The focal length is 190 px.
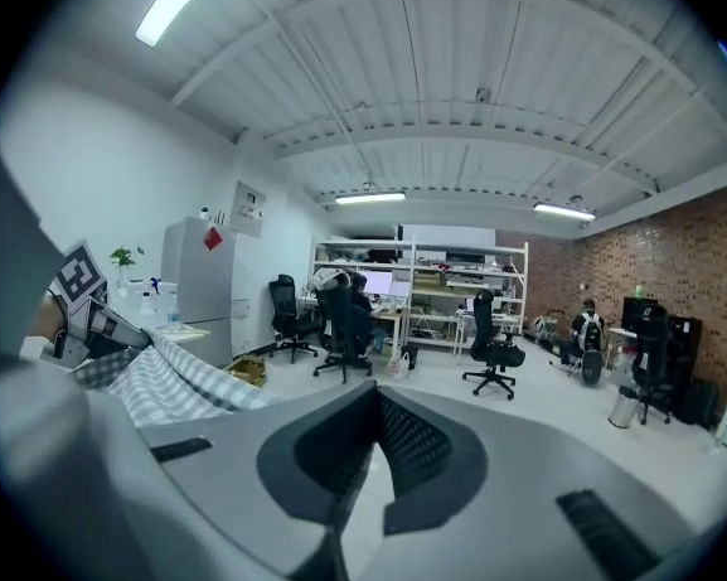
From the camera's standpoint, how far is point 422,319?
3094 mm

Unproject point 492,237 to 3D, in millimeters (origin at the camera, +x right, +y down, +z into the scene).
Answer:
(3839, -1615, 4868)

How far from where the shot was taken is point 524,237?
14.145ft

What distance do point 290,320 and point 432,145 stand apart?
2842 millimetres

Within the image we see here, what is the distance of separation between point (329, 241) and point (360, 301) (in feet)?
6.26

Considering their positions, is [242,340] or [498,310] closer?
[242,340]

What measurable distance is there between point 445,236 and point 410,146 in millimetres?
3619

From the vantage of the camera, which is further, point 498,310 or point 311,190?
point 311,190

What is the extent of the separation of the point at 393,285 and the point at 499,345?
5.170ft

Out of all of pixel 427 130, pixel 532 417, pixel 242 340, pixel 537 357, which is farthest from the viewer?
pixel 537 357

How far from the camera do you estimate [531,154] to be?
1.52 metres

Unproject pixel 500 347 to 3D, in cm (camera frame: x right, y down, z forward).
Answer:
(147.2, 61.3, 169.8)

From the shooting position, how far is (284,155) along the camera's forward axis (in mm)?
2150

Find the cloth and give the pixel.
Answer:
(160,381)

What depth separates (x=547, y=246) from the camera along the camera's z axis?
3.48 metres

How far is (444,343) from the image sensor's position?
2.83 m

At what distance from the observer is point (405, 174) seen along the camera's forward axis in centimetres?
269.0

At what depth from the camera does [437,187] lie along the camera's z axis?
2894 millimetres
